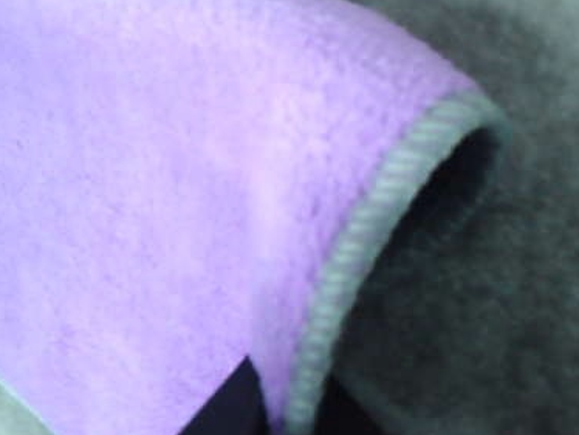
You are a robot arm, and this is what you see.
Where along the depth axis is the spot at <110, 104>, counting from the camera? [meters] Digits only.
0.157
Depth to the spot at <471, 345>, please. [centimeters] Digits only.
10.9
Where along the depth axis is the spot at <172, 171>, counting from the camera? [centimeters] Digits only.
14.5
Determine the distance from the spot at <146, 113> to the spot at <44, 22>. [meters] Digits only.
0.042
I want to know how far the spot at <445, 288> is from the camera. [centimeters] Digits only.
11.2
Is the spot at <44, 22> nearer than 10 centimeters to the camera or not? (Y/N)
N
